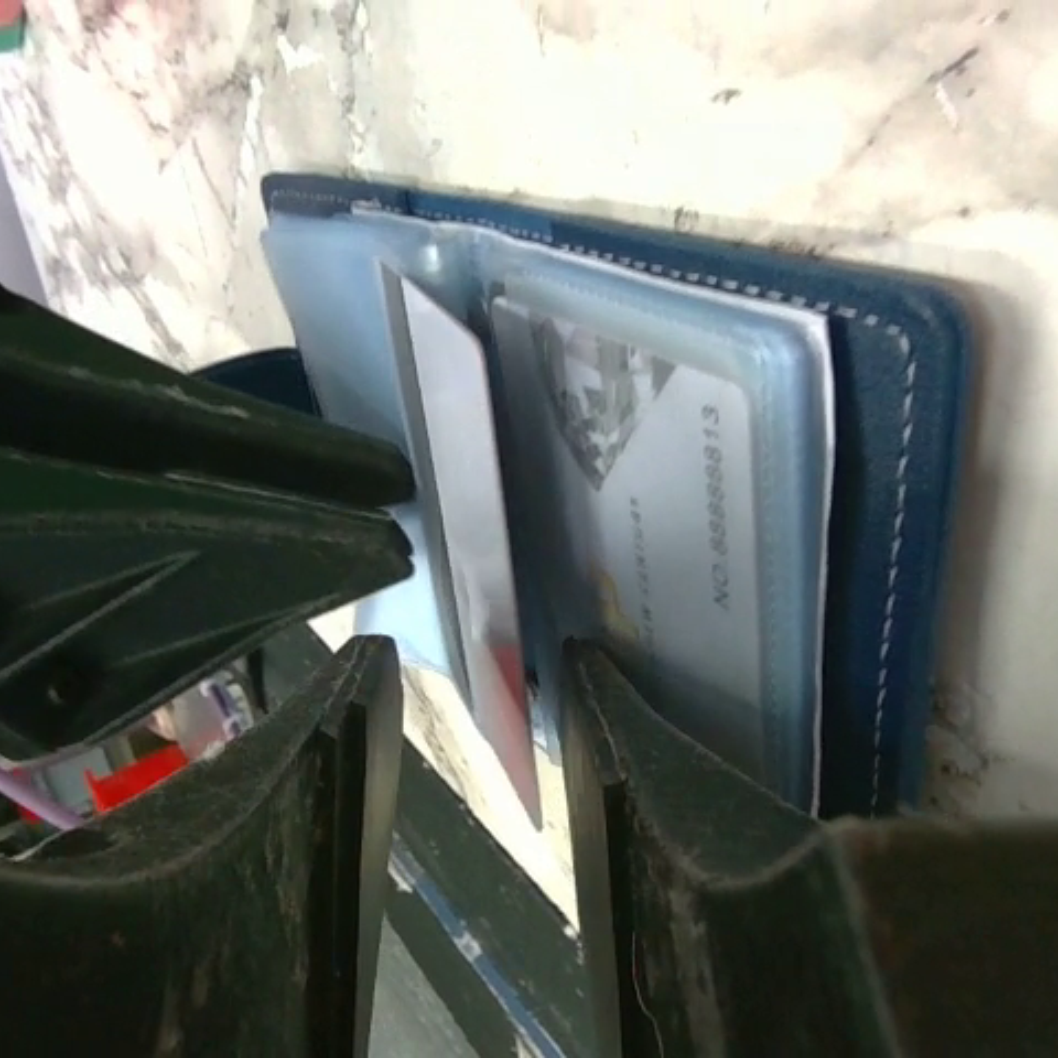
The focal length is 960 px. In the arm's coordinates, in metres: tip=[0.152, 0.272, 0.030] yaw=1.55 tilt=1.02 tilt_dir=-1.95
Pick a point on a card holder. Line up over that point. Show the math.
Card holder: at (900, 329)
Spot straight below the gripper: (522, 637)
Offset right in the picture ~ 0.052 m
Offset up in the picture ~ 0.066 m
Picture right, in the arm's axes = (cos(yaw), sin(yaw)) = (cos(1.55), sin(1.55)) = (0.021, 1.000)
Picture up, in the arm's axes = (-sin(yaw), cos(yaw)) = (-1.000, 0.021)
Move = offset right * picture right + offset up * picture up = 0.052 * (0.021, 1.000) + 0.066 * (-1.000, 0.021) = (-0.065, 0.053) m
Target = tip + move = (0.152, 0.272) + (-0.065, 0.053) = (0.087, 0.325) m
Distance to move = sqrt((-0.065)**2 + 0.053**2) = 0.084 m
Lined up already (within 0.02 m)? 0.084 >= 0.02, so no
